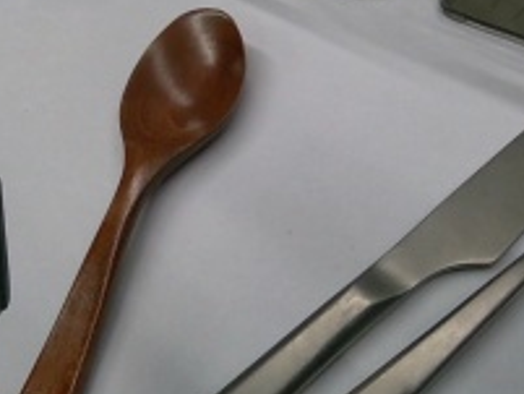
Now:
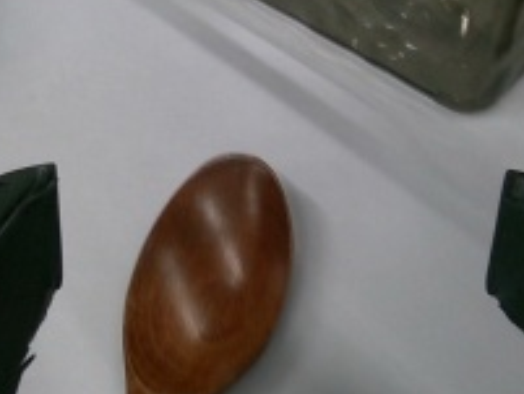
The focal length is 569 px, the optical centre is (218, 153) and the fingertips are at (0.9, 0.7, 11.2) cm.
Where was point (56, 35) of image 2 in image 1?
out of view
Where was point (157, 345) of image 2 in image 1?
[150, 108]
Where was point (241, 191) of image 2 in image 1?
[210, 22]
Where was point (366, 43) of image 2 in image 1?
out of view
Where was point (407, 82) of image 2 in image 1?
out of view
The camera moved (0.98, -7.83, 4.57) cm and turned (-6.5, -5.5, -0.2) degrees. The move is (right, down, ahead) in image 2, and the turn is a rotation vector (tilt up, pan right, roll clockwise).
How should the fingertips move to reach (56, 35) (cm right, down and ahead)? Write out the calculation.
In image 1: out of view, so can't triangulate
Estimated depth ~ 23.8 cm
Right of the camera = (x - centre x) * depth / focal length = (56 - 218) * 23.8 / 569 = -6.8 cm
Down from the camera = (y - centre y) * depth / focal length = (35 - 153) * 23.8 / 569 = -4.9 cm
Offset = (right, down, depth) - fingertips = (-6.8, -4.9, 23.8) - (0.9, 0.7, 11.2) = (-7.7, -5.6, 12.6) cm
Between the fingers? no
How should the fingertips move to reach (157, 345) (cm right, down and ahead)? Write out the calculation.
In image 1: (150, 108)
Lens distortion: small
With the camera's turn undone = (150, 108) rotated by (6.5, 5.5, 0.2) degrees = (205, 43)
Disparity in y = 43 - 345 = -302 px
Pixels from centre = 43 - 153 = -110 px
Depth = (focal length * move down - pixels from centre * move ahead) / disparity = (569 * (-7.83) - (-110) * 4.57) / (-302) = (-4455.27 - (-502.7)) / (-302) = -3952.57 / (-302) = 13.1 cm
Right of the camera = (x - centre x) * depth / focal length = (157 - 218) * 13.1 / 569 = -1.4 cm
Down from the camera = (y - centre y) * depth / focal length = (345 - 153) * 13.1 / 569 = 4.4 cm
Offset = (right, down, depth) - fingertips = (-1.4, 4.4, 13.1) - (0.9, 0.7, 11.2) = (-2.3, 3.7, 1.9) cm
Between the fingers? no
